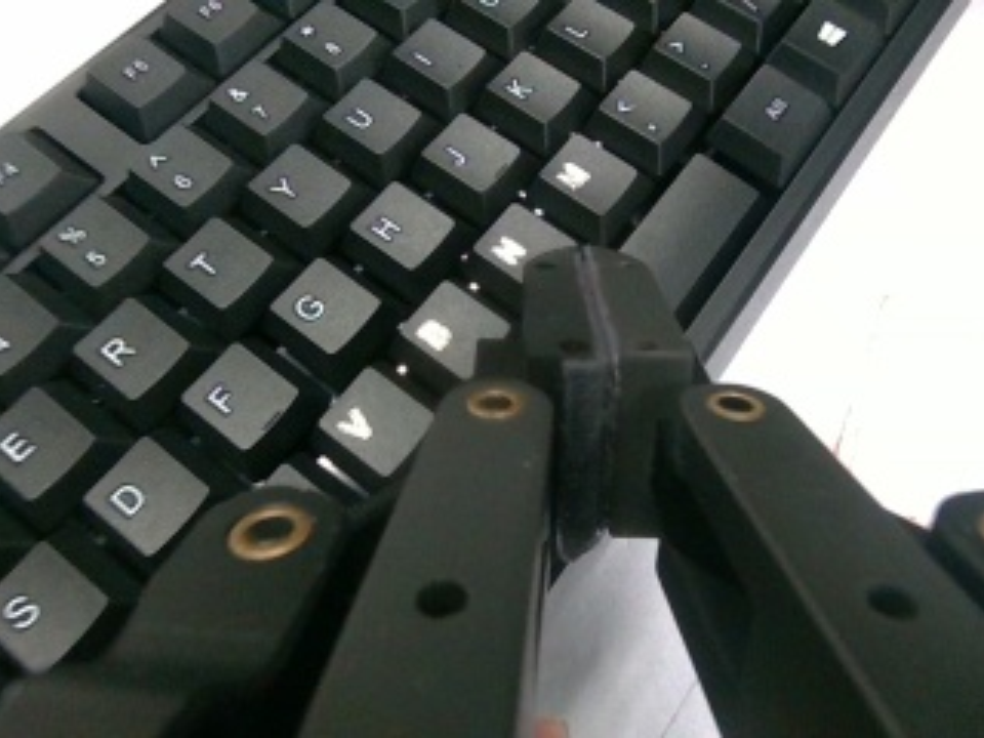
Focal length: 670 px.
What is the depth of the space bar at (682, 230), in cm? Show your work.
Real size ~ 1.5 cm
Edges: (654, 211), (725, 260)
Apparent size = sqrt((725 - 654)**2 + (260 - 211)**2) = 86 px
Distance from the camera = focal length * real size / apparent size = 670 * 1.5 / 86 = 11.7 cm
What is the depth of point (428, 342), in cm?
10.6
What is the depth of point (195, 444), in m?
0.104
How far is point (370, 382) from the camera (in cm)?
10.4
